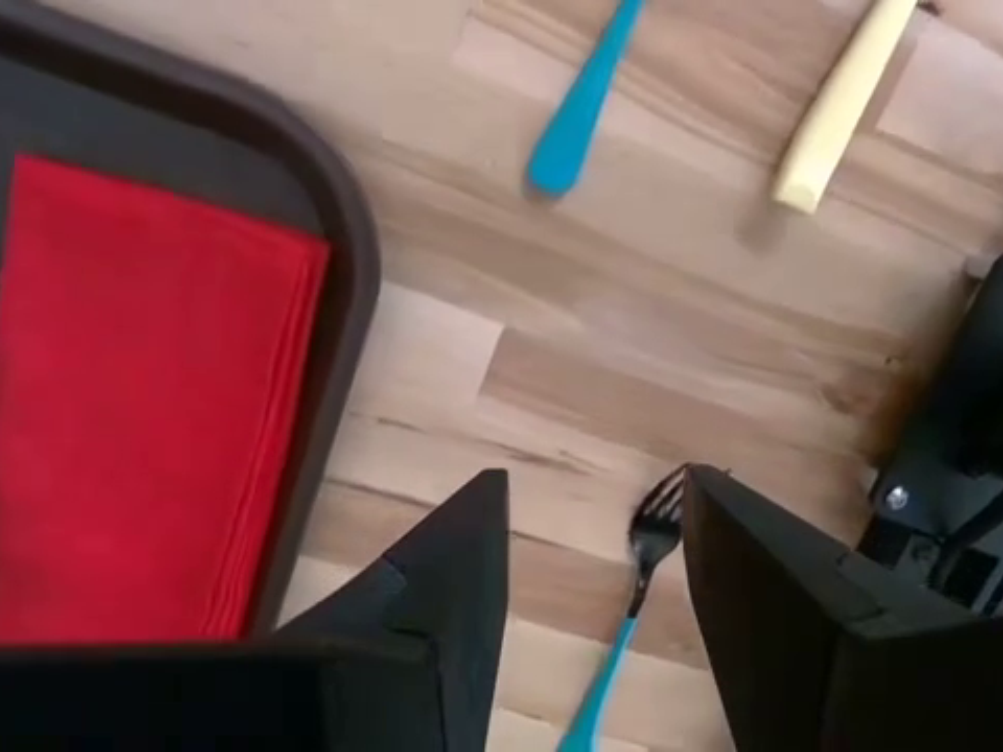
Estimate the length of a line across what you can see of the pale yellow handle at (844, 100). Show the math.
Physical size ≈ 2.0 cm
Edge pixels: (819, 88), (864, 110)
Size in the image = √((864 - 819)² + (110 - 88)²) = 50 px
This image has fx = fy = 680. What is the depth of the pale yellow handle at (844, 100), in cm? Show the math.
Distance from the camera = focal length · physical size / size in the image = 680 · 2.0 / 50 = 27.2 cm
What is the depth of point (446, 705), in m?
0.063
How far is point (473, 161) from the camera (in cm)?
26.8
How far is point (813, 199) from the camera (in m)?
0.270
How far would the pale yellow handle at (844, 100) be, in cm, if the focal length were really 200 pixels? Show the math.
Distance from the camera = focal length · physical size / size in the image = 200 · 2.0 / 50 = 8.0 cm
